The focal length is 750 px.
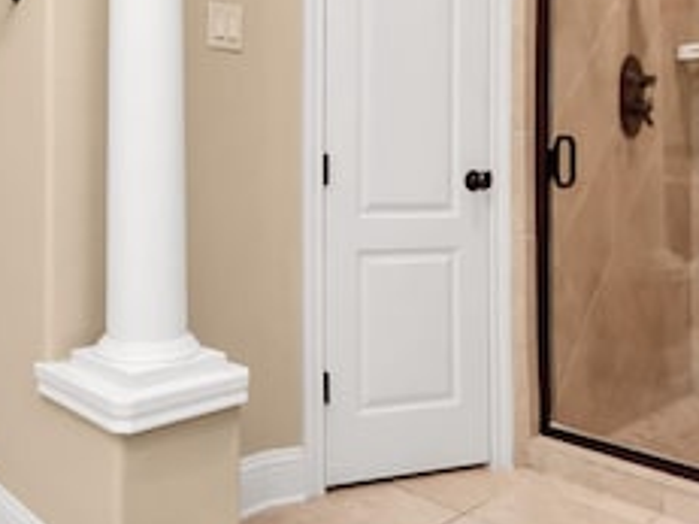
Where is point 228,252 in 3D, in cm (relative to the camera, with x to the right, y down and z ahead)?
(-33, -3, 192)

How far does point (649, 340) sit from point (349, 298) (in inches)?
57.4

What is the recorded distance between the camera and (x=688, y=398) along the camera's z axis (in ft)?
10.8

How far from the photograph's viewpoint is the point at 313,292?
2116 mm

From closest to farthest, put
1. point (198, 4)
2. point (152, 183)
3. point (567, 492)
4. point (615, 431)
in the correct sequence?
point (152, 183) < point (198, 4) < point (567, 492) < point (615, 431)

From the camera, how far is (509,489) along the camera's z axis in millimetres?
2370

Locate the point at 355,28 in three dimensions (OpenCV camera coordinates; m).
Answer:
(0.00, -0.66, 2.08)

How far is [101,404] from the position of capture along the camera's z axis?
1.37m

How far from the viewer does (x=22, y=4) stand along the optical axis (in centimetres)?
148

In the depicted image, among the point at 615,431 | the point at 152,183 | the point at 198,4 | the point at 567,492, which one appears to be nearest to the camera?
the point at 152,183

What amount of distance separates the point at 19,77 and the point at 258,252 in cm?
77

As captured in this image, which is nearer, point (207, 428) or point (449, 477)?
point (207, 428)

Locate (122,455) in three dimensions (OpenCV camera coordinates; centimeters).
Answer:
(-44, 35, 139)

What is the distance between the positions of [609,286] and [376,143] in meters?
1.18

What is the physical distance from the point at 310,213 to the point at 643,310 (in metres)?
1.59

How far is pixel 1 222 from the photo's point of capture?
1.65 metres

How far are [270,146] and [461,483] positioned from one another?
113 centimetres

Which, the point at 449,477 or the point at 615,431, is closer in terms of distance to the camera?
the point at 449,477

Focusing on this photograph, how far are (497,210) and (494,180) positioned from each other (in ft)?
0.30

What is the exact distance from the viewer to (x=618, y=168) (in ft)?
9.59

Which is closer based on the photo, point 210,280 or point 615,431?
point 210,280

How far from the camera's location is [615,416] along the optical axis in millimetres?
2925

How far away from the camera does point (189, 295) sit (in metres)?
1.86
